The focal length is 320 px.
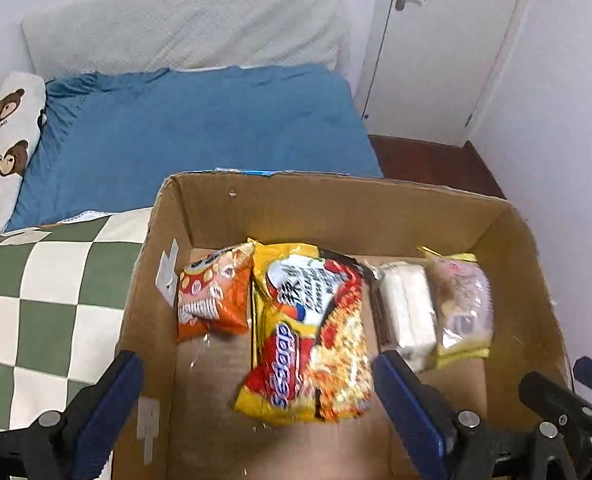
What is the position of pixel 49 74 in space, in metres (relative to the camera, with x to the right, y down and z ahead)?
(-1.172, -0.870, 1.049)

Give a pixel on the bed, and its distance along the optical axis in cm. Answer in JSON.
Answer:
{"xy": [203, 121], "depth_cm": 100.7}

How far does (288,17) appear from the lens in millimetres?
1158

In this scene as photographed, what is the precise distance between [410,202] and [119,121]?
1.097 m

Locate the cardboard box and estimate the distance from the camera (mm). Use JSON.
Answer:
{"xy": [358, 219], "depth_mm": 278}

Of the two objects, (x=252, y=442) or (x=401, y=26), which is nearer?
(x=252, y=442)

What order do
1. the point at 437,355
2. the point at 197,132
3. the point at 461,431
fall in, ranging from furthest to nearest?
1. the point at 197,132
2. the point at 437,355
3. the point at 461,431

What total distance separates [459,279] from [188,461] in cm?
28.7

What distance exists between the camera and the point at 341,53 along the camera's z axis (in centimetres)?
138.4

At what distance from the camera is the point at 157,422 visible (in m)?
0.192

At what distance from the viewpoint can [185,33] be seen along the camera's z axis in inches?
44.38

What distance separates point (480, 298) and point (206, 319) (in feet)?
0.814

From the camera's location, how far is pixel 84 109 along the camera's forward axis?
0.994m

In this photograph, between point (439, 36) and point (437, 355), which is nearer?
point (437, 355)

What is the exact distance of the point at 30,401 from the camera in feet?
0.626

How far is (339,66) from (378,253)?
1.449 m

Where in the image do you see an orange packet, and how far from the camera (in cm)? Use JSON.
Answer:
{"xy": [211, 293], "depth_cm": 23.3}

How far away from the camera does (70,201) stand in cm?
75.9

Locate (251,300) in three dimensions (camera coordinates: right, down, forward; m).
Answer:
(-0.040, 0.055, 0.283)

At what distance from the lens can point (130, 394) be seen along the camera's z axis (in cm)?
8.4

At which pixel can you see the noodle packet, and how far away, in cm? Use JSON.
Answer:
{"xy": [307, 337], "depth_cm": 23.9}
